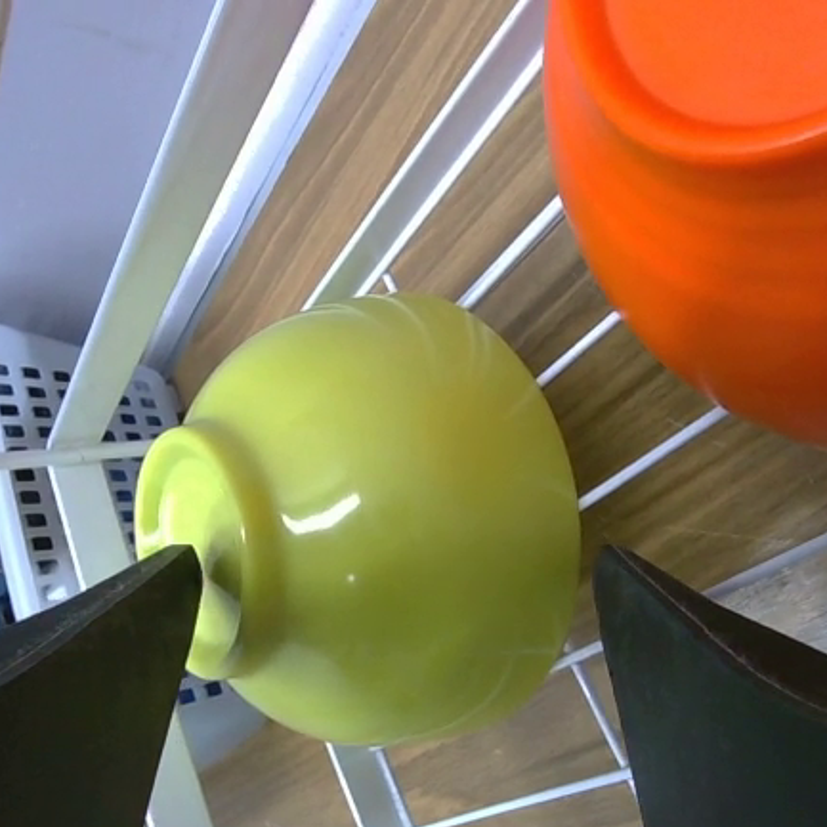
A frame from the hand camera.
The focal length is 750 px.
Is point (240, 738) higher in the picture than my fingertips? No.
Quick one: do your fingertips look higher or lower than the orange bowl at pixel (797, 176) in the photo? The fingertips are lower in the photo.
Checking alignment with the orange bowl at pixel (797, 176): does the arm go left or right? Right for the orange bowl.
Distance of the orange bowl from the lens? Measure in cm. Its depth is about 6.6 centimetres.
